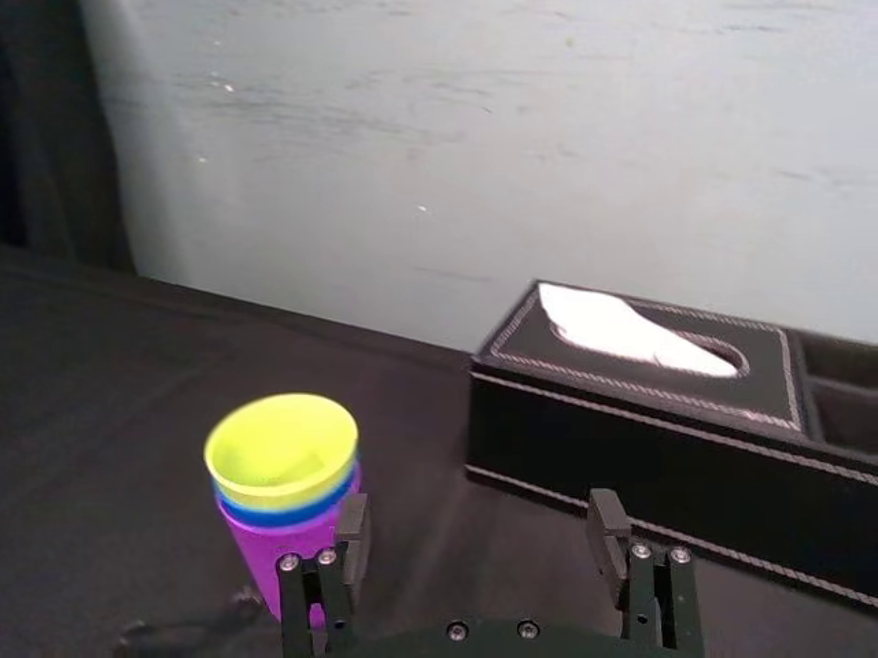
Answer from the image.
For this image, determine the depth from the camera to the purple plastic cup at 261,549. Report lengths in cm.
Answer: 23
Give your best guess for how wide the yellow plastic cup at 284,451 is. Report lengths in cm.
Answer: 6
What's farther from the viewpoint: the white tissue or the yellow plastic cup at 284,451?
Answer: white tissue
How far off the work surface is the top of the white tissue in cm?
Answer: 11
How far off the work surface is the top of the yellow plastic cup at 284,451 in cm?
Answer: 10
